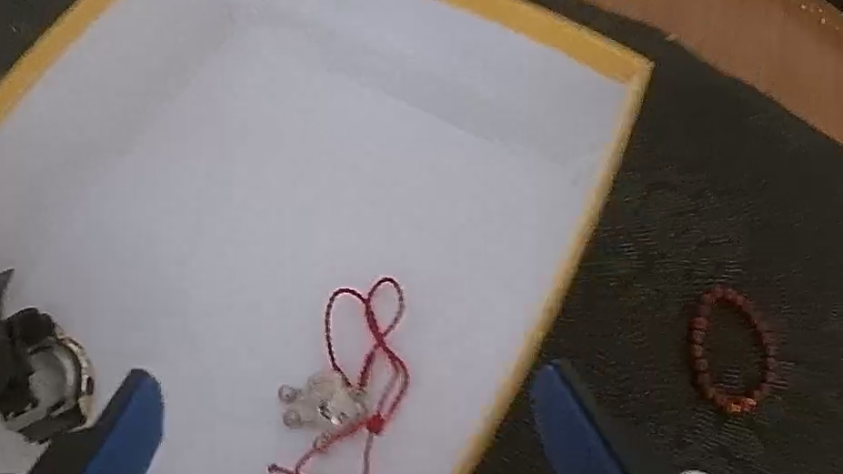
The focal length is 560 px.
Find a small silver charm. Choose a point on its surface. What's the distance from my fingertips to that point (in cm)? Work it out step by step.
Where the fingertips would meet: pixel (357, 383), depth ≈ 12.9 cm
Small silver charm: pixel (326, 403), depth ≈ 25.1 cm
Ahead = object depth − fingertip depth = 25.1 − 12.9 = 12.2 cm
Right of the fingertips ≈ -1.3 cm
Down from the fingertips ≈ 4.5 cm
Distance = √(ahead² + right² + down²) = √(12.2² + (-1.3)² + 4.5²) = 13.1 cm
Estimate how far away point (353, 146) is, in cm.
30.7
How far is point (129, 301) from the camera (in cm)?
27.8
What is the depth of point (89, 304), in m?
0.278
